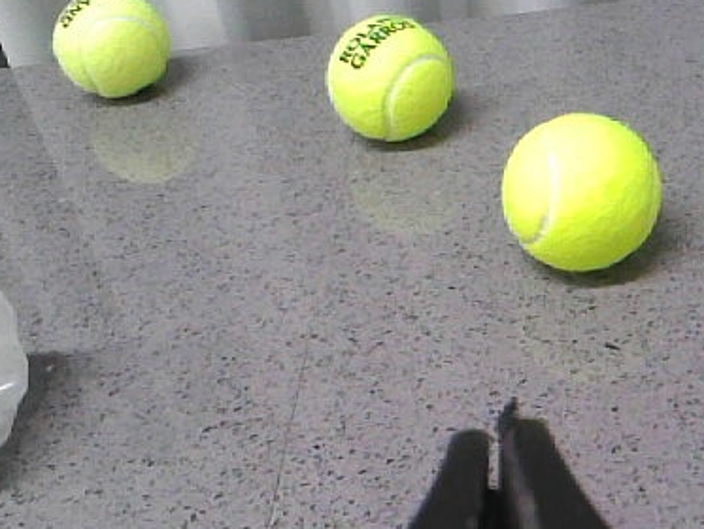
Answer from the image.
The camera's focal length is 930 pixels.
Work out how far the plain yellow-green ball at x=584, y=176 is from the camera's viewpoint. (in millimeters) Return JSON.
=> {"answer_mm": 367}
How far should the jaws open to grab the Wilson tennis ball at x=389, y=74 (millimeters)? Return JSON.
=> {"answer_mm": 66}
Work out how far the Wilson tennis ball at x=389, y=74 is from the camera's viewpoint. (in millimeters) Return JSON.
=> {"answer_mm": 476}
How wide is the plain yellow-green ball at x=584, y=176 from the gripper's point of view (millimeters)? Return JSON.
=> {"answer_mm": 65}
